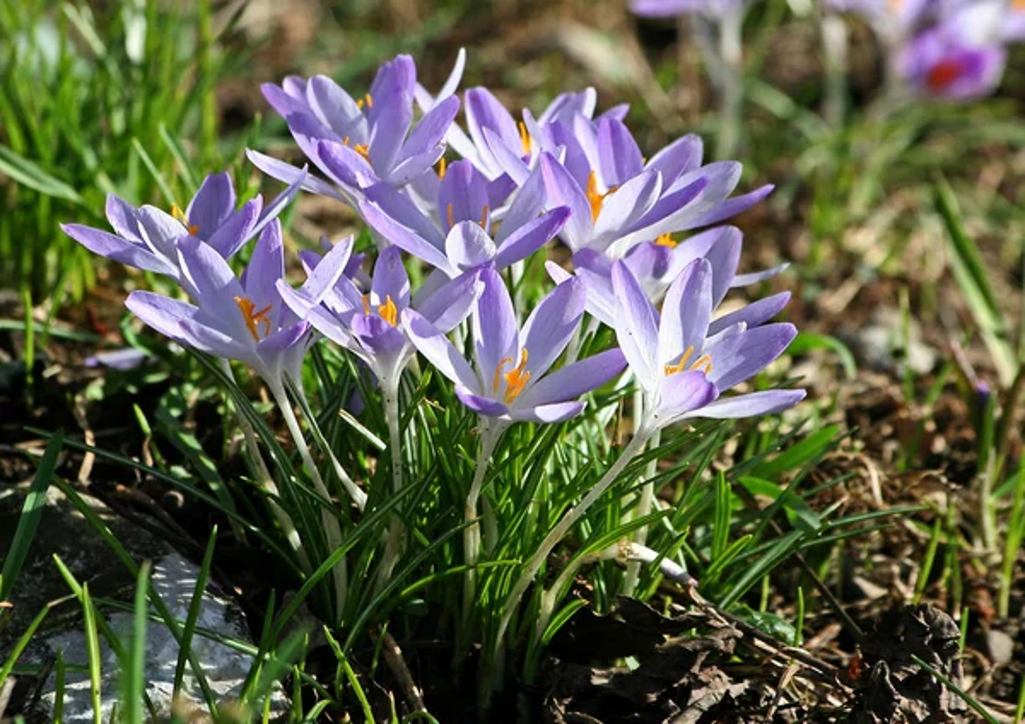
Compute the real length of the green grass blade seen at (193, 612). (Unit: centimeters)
4.1 cm
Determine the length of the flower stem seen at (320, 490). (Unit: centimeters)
6.4 cm
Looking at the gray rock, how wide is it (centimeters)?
5.4 cm
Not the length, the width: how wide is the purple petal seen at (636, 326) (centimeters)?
1.0 cm
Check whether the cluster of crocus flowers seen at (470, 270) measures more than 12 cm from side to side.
yep
